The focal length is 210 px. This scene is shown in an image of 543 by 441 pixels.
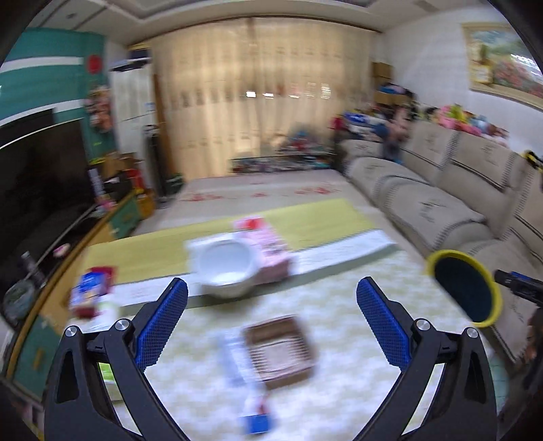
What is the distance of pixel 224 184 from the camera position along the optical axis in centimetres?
221.1

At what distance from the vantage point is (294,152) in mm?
2498

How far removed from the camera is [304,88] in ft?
7.439

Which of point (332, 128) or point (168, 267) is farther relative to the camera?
point (332, 128)

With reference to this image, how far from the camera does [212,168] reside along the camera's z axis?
2.711 metres

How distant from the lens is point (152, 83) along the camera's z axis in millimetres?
1755

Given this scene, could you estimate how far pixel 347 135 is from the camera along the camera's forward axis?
2.083 meters

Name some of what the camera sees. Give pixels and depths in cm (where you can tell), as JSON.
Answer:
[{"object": "brown tray", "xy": [280, 353], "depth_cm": 20.2}, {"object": "yellow-rimmed bin", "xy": [465, 287]}, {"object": "table", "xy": [339, 390], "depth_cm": 15.5}]

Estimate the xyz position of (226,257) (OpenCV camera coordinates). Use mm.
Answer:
(-62, 48, 295)

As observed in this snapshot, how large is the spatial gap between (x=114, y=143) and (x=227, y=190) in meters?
1.593

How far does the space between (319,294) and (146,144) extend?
2.450m

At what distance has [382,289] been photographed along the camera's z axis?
267mm

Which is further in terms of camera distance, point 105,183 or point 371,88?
point 371,88

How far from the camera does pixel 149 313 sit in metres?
0.072

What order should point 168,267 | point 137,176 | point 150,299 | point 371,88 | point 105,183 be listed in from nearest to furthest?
point 150,299
point 168,267
point 105,183
point 137,176
point 371,88

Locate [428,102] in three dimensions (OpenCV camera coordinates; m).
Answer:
(1.740, -1.322, 1.479)

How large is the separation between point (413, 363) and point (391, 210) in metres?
1.503

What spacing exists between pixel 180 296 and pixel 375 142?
2.340 meters
